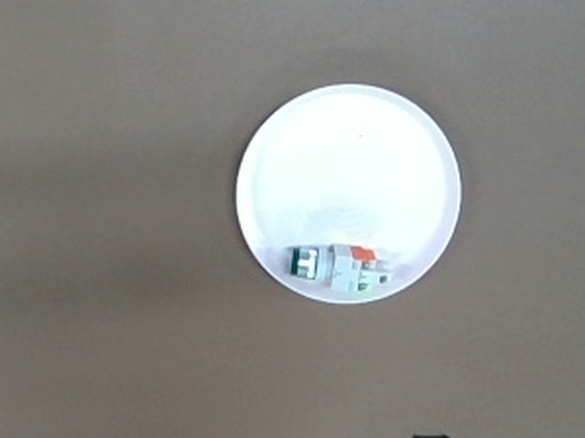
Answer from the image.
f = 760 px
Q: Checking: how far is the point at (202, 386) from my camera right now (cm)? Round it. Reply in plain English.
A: From the viewpoint of this photo, the point at (202, 386) is 68 cm away.
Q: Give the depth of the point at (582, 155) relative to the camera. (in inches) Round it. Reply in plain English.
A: Along the camera's viewing axis, the point at (582, 155) is 25 in out.
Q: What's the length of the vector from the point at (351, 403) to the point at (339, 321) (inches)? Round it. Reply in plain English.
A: The distance of the point at (351, 403) from the point at (339, 321) is about 3 in.
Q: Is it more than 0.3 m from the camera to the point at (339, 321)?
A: yes
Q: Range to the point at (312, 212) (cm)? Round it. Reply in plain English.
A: The point at (312, 212) is at a depth of 65 cm.
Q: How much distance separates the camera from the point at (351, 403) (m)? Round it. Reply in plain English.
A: The distance from the camera to the point at (351, 403) is 0.69 m.
